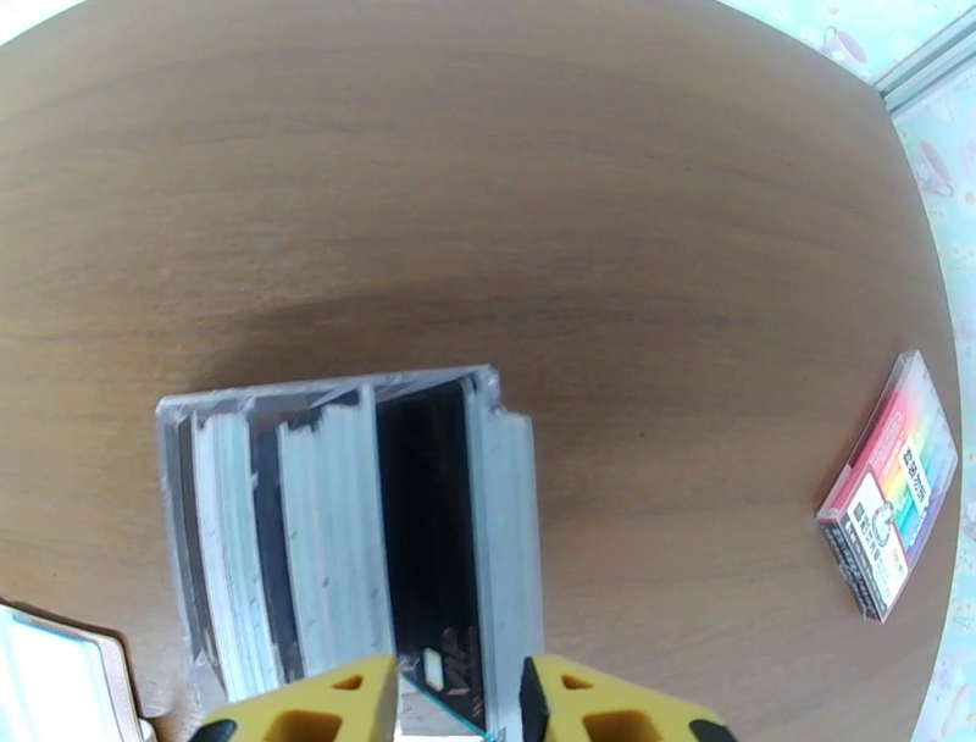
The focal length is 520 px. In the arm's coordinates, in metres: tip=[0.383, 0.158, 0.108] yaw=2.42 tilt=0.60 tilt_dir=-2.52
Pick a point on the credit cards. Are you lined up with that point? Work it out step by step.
Credit cards: pixel (353, 536)
Where the gripper would land if lowered vertically: (480, 631)
Offset right in the picture ~ -0.028 m
Offset up in the picture ~ 0.020 m
Picture right, in the arm's axes = (cos(yaw), sin(yaw)) = (cos(2.42), sin(2.42)) = (-0.751, 0.661)
Picture up, in the arm's axes = (-sin(yaw), cos(yaw)) = (-0.661, -0.751)
Move = offset right * picture right + offset up * picture up = -0.028 * (-0.751, 0.661) + 0.020 * (-0.661, -0.751) = (0.008, -0.034) m
New position = tip + move = (0.383, 0.158) + (0.008, -0.034) = (0.391, 0.124) m
Length of the move = sqrt(0.008**2 + (-0.034)**2) = 0.035 m
Lined up (within 0.02 m)? 0.035 >= 0.02, so no
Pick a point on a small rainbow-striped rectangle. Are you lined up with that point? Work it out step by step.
Small rainbow-striped rectangle: pixel (891, 496)
Where the gripper would land if lowered vertically: (480, 631)
Offset right in the picture ~ 0.239 m
Offset up in the picture ~ 0.008 m
Picture right, in the arm's axes = (cos(yaw), sin(yaw)) = (cos(2.42), sin(2.42)) = (-0.751, 0.661)
Picture up, in the arm's axes = (-sin(yaw), cos(yaw)) = (-0.661, -0.751)
Move = offset right * picture right + offset up * picture up = 0.239 * (-0.751, 0.661) + 0.008 * (-0.661, -0.751) = (-0.185, 0.152) m
New position = tip + move = (0.383, 0.158) + (-0.185, 0.152) = (0.198, 0.310) m
Length of the move = sqrt((-0.185)**2 + 0.152**2) = 0.239 m
Lined up (within 0.02 m)? 0.239 >= 0.02, so no
